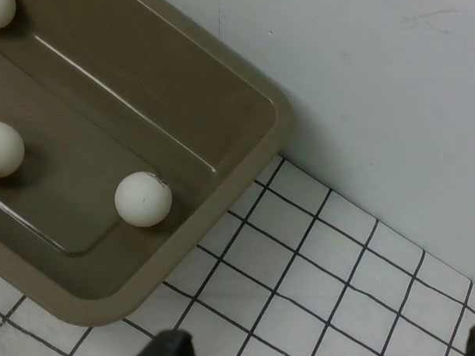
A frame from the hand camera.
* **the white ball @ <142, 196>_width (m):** 0.039
